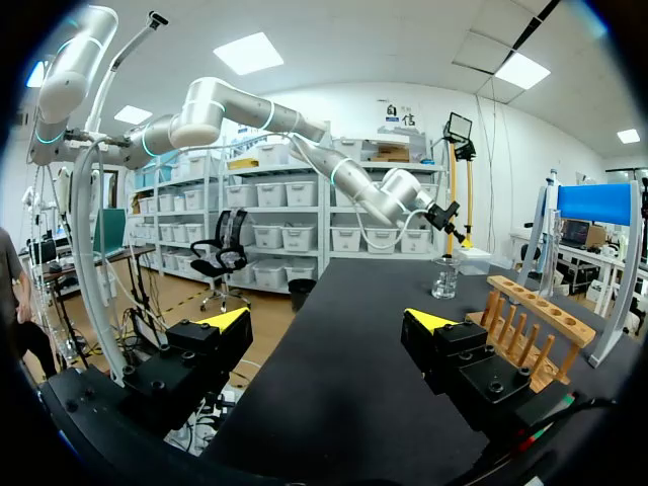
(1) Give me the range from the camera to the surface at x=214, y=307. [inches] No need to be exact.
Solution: Approximately 72 in.
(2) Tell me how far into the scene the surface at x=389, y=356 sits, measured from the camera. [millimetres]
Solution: About 247 mm.
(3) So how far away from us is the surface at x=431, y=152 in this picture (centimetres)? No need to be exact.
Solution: Around 214 cm.
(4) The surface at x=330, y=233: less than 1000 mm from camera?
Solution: no
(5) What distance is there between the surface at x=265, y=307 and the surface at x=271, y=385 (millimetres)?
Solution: roughly 1907 mm
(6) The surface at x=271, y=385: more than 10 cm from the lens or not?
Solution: yes
